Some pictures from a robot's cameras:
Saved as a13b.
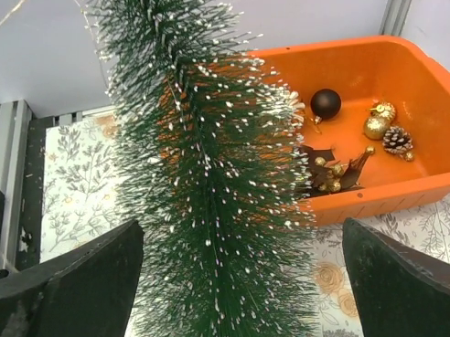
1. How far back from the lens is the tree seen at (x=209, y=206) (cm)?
16.4 centimetres.
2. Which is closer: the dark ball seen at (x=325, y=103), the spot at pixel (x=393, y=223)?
The spot at pixel (x=393, y=223).
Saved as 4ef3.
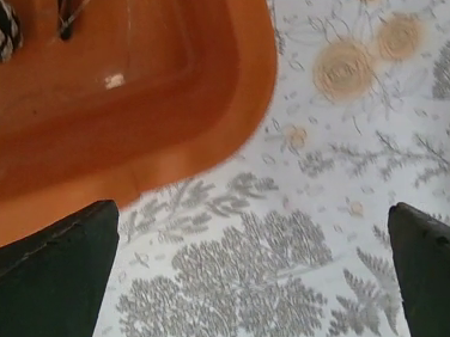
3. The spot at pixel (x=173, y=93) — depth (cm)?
27.7 centimetres.
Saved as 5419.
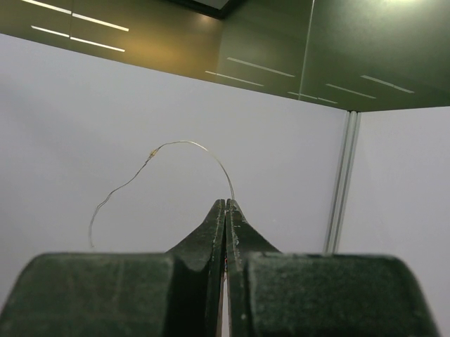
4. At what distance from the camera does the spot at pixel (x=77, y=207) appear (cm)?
61.7 centimetres.
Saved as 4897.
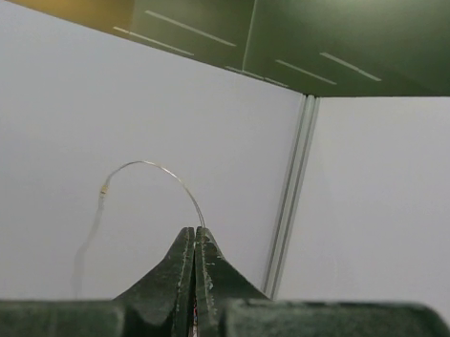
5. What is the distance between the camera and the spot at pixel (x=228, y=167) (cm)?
82.3 centimetres.
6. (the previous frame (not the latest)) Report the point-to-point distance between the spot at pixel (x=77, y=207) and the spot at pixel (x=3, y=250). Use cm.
16.4 centimetres.
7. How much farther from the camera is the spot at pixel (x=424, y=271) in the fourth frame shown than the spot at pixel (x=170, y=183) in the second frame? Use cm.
46.5 centimetres.
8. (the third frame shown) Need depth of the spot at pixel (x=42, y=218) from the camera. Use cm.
59.6 centimetres.
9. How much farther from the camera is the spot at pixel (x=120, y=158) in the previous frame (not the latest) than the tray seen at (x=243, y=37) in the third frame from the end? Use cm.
45.6 centimetres.
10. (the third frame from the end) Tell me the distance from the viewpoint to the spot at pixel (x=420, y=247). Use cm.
11.7 centimetres.
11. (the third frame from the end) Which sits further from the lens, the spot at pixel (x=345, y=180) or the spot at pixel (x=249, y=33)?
The spot at pixel (x=345, y=180).
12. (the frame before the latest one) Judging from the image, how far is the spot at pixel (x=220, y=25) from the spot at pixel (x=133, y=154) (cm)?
192.8 centimetres.
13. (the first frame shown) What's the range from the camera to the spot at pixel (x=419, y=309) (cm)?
8.0 centimetres.
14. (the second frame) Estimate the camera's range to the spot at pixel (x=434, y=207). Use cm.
31.6 centimetres.
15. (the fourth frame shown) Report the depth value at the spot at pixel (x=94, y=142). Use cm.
66.1 centimetres.
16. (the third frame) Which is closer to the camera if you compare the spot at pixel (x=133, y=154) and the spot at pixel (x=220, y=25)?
The spot at pixel (x=133, y=154).
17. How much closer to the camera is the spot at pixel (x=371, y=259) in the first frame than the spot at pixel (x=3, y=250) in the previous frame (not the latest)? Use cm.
46.4 centimetres.
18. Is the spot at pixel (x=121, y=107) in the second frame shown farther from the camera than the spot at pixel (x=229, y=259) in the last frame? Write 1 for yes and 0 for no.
0
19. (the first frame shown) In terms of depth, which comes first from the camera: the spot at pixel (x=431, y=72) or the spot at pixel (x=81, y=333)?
The spot at pixel (x=81, y=333).
